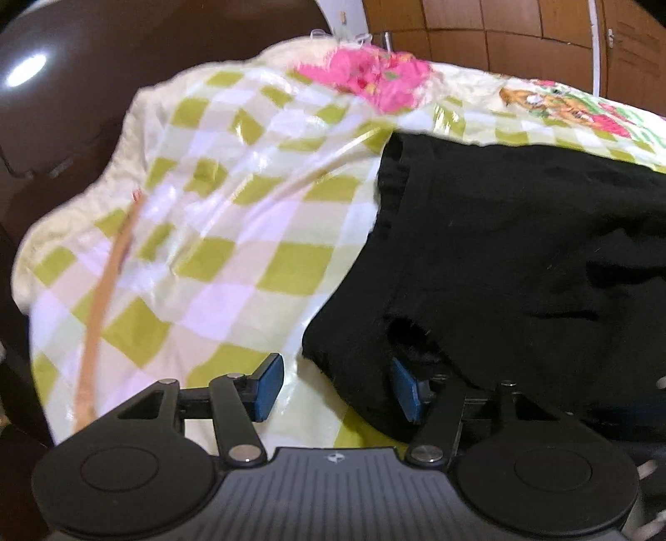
Question: Depth reading at point [95, 156]? In inches, please.
Answer: 16.1

Question: Which lies at a shorter distance from the camera: point [518, 302] or the bed at [233, 217]?
Answer: point [518, 302]

Question: nearer the camera? point [182, 150] or point [354, 338]
Answer: point [354, 338]

Question: What depth does the camera see point [123, 389] at? In inches, please.
Answer: 7.2

Question: Say the depth of point [187, 87]. In inches, please.
Answer: 16.3

